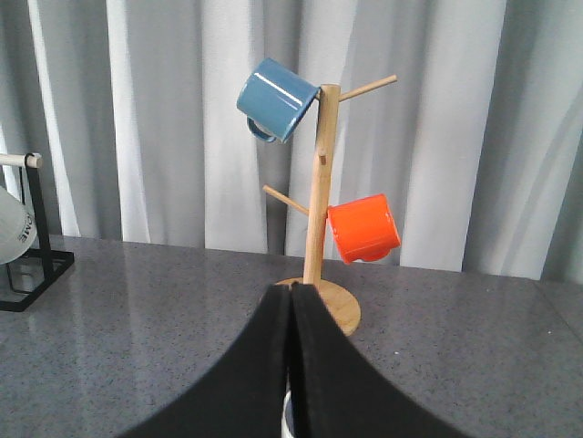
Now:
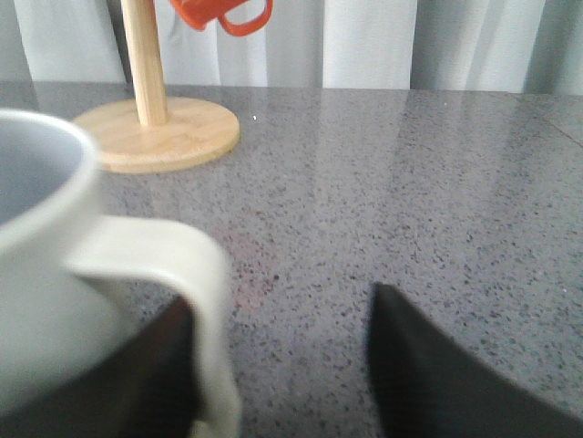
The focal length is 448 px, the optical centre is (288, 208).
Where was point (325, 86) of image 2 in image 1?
[402, 263]
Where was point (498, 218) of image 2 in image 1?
[525, 396]
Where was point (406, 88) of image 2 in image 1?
[460, 270]
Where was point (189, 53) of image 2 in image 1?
hidden
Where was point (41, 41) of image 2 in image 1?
[218, 225]
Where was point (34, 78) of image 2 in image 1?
[208, 246]
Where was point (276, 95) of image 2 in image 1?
[371, 272]
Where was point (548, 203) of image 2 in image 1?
[554, 386]
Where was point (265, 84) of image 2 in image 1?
hidden
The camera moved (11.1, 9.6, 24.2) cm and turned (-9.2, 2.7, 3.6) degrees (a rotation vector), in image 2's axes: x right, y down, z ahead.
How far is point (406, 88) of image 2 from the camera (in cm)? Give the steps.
Match in image 1: (460, 270)
Lens distortion: small
Without the rotation = (460, 270) rotated by (9.2, -2.7, -3.6) degrees = (436, 187)
Shift in y = 187 − 88 = 99 px
Pixels from centre = 187 − 208 = -21 px
Depth = (focal length × move down − pixels from centre × move ahead) / shift = (448 × 9.6 − (-21) × 24.2) / 99 = (4300.8 − (-508.2)) / 99 = 4809 / 99 = 48.6 cm
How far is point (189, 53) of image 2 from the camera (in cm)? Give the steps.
Match in image 1: hidden, so can't triangulate
Depth by eye ≈ 47.0 cm
